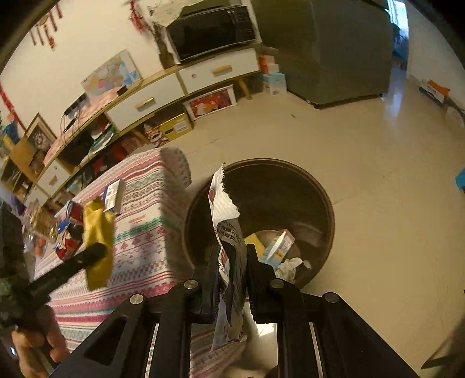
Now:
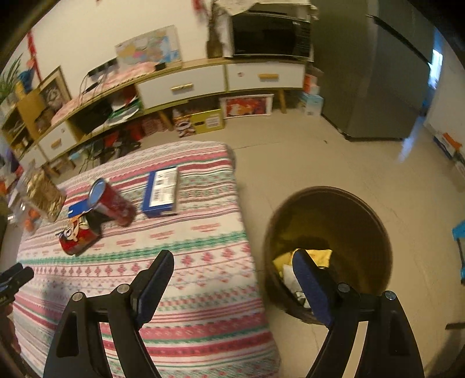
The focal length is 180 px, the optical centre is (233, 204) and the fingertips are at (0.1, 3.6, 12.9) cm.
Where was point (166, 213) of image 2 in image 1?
[113, 215]
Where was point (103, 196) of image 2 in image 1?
[72, 212]
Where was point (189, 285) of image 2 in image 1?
[124, 264]
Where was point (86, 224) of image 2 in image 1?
[69, 235]
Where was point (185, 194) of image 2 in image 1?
[127, 197]
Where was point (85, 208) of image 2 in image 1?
[66, 224]
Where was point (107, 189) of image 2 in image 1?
[74, 207]
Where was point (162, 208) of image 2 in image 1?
[109, 212]
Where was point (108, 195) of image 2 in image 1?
[76, 210]
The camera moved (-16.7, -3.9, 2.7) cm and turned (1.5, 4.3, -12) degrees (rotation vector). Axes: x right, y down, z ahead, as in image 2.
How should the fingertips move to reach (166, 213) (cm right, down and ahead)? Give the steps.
In image 1: (113, 215)
Lens distortion: too large to triangulate
Estimated depth ≈ 26.4 cm
Right of the camera ≈ -10.5 cm
Down from the camera ≈ 1.4 cm
Offset = (right, down, depth) - fingertips = (-10.5, 1.4, 26.4) - (0.1, 3.6, 12.9) = (-10.6, -2.2, 13.5) cm
If I closed now, would that point be between the fingertips? no
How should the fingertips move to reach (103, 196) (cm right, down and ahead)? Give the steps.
In image 1: (72, 212)
Lens distortion: too large to triangulate
Estimated depth ≈ 20.8 cm
Right of the camera ≈ -18.6 cm
Down from the camera ≈ -1.2 cm
Offset = (right, down, depth) - fingertips = (-18.6, -1.2, 20.8) - (0.1, 3.6, 12.9) = (-18.7, -4.8, 7.9) cm
If I closed now, would that point be between the fingertips? no
